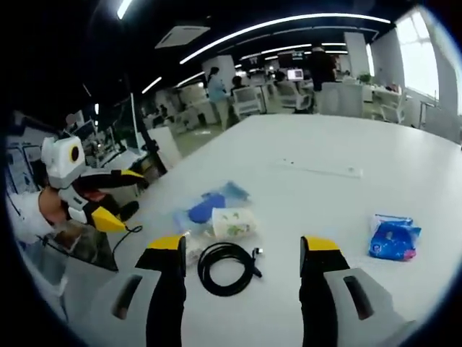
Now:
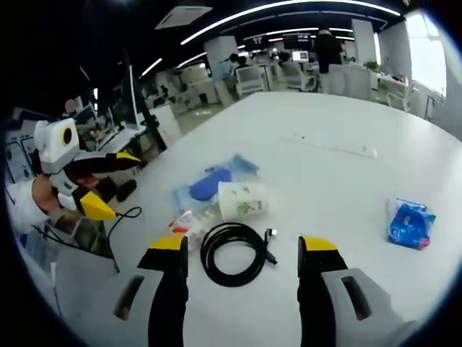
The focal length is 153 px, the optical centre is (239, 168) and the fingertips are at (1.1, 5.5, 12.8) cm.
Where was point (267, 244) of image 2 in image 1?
[255, 260]
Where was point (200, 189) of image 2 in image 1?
[197, 213]
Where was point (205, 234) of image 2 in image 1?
[201, 252]
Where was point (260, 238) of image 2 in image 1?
[248, 255]
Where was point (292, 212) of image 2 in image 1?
[277, 233]
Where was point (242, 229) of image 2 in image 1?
[233, 248]
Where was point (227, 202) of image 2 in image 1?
[220, 226]
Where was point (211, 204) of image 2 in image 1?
[207, 227]
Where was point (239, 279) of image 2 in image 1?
[231, 289]
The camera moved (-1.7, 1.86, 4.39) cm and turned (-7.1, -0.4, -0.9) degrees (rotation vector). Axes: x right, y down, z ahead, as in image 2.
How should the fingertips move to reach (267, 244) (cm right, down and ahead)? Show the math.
Match in image 1: (255, 260)
Lens distortion: too large to triangulate
Depth ≈ 22.5 cm
Right of the camera ≈ 4.6 cm
Down from the camera ≈ 12.4 cm
Offset = (right, down, depth) - fingertips = (4.6, 12.4, 22.5) - (1.1, 5.5, 12.8) = (3.5, 6.9, 9.7) cm
Is that point where the fingertips would close? no
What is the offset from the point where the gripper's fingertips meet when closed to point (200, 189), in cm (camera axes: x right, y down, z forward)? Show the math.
Match in image 1: (197, 213)
Lens distortion: small
Without the rotation = (197, 213) rotated by (7.1, 0.4, 0.9) degrees = (199, 192)
Parallax in y = 192 - 189 = 3 px, too small to triangulate
Depth ≈ 35.0 cm
Right of the camera ≈ -9.2 cm
Down from the camera ≈ 4.9 cm
Offset = (right, down, depth) - fingertips = (-9.2, 4.9, 35.0) - (1.1, 5.5, 12.8) = (-10.3, -0.6, 22.2) cm
Is that point where the fingertips would close? no
